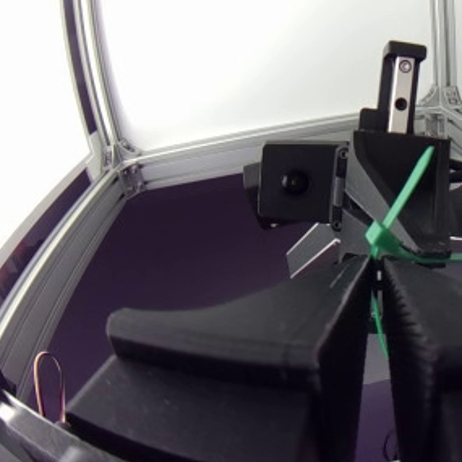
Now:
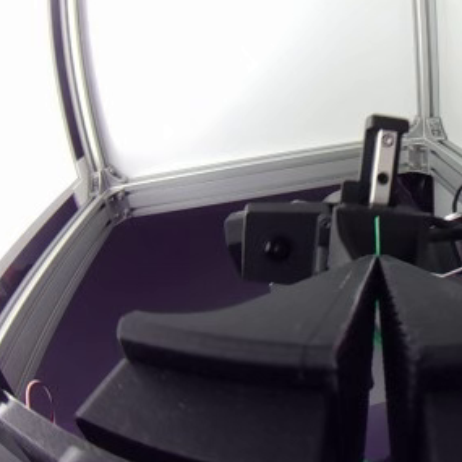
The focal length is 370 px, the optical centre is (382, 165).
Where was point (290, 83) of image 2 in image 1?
[306, 51]
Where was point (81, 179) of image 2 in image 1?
[94, 153]
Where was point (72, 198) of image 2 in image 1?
[84, 172]
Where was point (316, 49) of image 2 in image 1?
[332, 17]
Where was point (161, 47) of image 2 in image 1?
[174, 18]
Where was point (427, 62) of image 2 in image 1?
[443, 30]
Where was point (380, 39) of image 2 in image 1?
[395, 8]
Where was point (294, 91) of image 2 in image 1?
[309, 60]
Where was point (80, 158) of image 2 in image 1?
[92, 132]
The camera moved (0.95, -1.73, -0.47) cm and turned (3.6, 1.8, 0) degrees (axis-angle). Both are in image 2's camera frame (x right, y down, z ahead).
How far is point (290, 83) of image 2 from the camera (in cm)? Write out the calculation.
Same point in image 1: (306, 51)
Lens distortion: too large to triangulate
Depth by eye ≈ 73.4 cm
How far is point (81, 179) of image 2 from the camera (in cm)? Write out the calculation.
Same point in image 1: (94, 153)
Lens distortion: too large to triangulate
Depth by eye ≈ 58.9 cm
